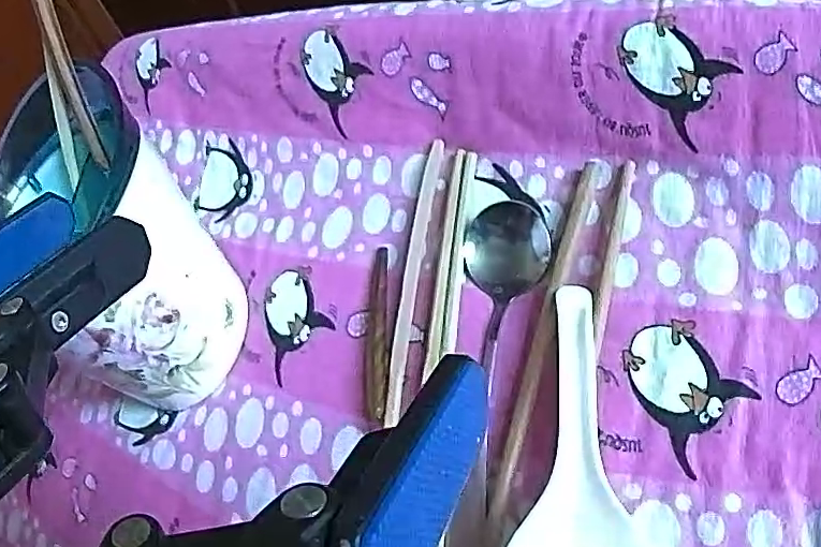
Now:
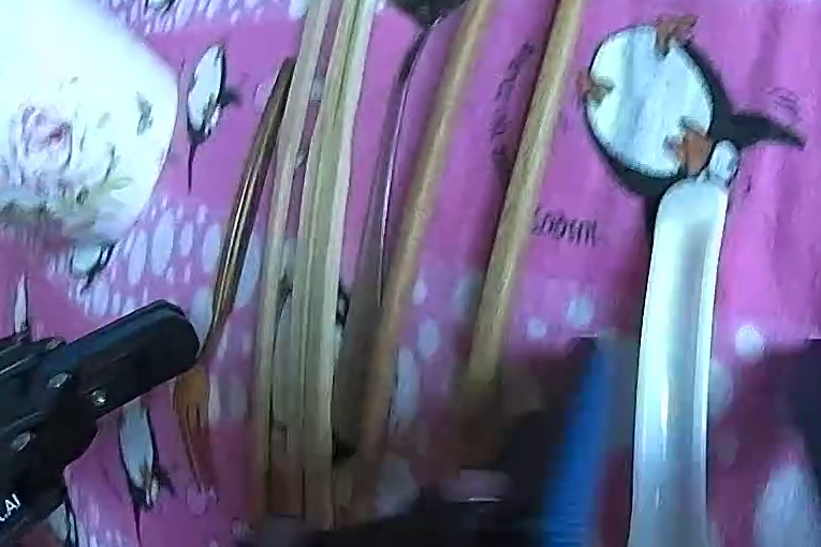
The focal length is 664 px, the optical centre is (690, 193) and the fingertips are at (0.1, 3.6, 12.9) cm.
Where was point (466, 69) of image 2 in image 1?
[548, 341]
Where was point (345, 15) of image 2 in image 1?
[440, 284]
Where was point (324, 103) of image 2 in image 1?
[430, 348]
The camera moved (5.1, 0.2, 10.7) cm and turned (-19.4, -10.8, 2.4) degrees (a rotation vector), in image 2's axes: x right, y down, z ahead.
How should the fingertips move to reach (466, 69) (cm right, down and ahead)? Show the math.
Same point in image 1: (548, 341)
Lens distortion: small
Corrected for the turn = (548, 341) rotated by (19.4, 10.8, -2.4) degrees = (679, 115)
Parallax in x = 679 - 466 = 213 px
Pixels from centre = 679 - 690 = -11 px
Depth = (focal length × move right - pixels from centre × move ahead) / parallax = (664 × 5.1 - (-11) × 10.7) / 213 = (3386.4 - (-117.7)) / 213 = 3504.1 / 213 = 16.5 cm
Right of the camera ≈ -5.9 cm
Down from the camera ≈ -3.3 cm
Offset = (right, down, depth) - fingertips = (-5.9, -3.3, 16.5) - (0.1, 3.6, 12.9) = (-6.0, -6.9, 3.6) cm
Between the fingers? no
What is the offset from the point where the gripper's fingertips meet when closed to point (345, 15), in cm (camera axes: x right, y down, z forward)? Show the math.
Same point in image 1: (440, 284)
Lens distortion: too large to triangulate
Depth by eye ≈ 18.1 cm
Right of the camera ≈ -10.7 cm
Down from the camera ≈ -5.5 cm
Offset = (right, down, depth) - fingertips = (-10.7, -5.5, 18.1) - (0.1, 3.6, 12.9) = (-10.8, -9.1, 5.2) cm
Between the fingers? no
